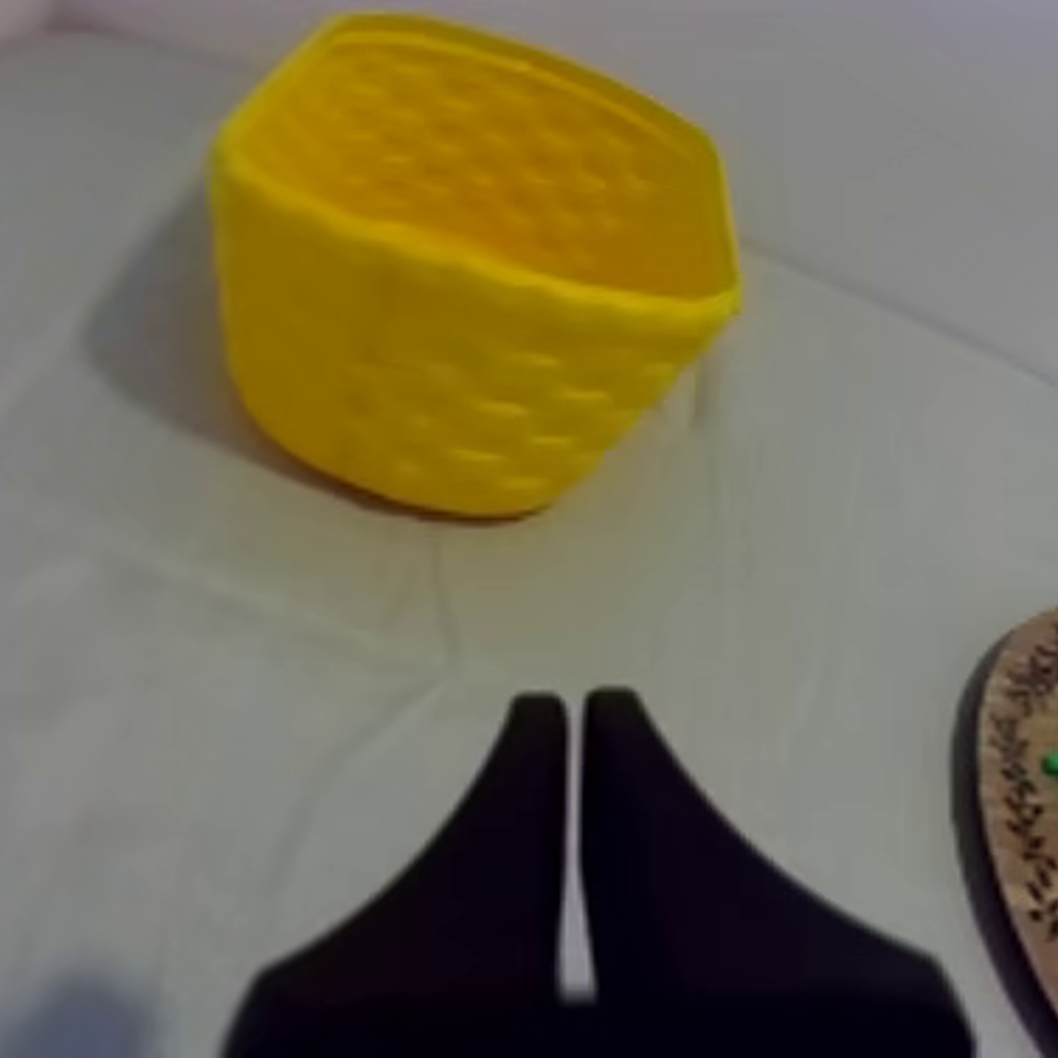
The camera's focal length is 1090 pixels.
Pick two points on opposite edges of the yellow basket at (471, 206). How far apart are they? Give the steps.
Actual size ≈ 17.3 cm
Edge pixels: (213, 174), (686, 364)
Size in pixels = sqrt((686 - 213)^2 + (364 - 174)^2) = 510 px
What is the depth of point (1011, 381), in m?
0.70
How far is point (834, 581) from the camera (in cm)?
47.2
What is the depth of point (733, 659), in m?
0.42
